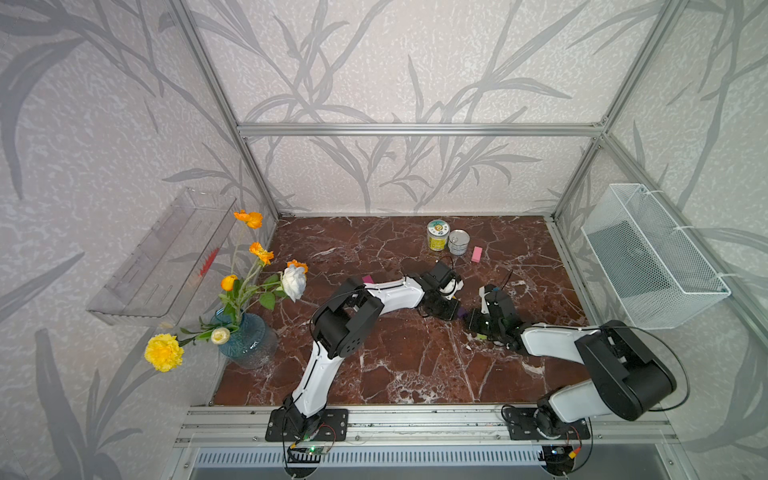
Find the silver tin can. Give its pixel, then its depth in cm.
(459, 239), 107.9 cm
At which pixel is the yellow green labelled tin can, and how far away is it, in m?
(437, 229), 1.069 m
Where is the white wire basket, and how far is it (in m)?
(623, 232), 0.934 m
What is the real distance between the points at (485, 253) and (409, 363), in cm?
49.6
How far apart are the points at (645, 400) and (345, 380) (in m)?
0.669
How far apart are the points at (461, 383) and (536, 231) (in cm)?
68.0
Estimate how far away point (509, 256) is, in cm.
110.6
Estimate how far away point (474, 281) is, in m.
1.041
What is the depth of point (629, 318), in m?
0.725
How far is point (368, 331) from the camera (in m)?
0.529
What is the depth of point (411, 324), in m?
0.932
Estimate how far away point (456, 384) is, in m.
0.819
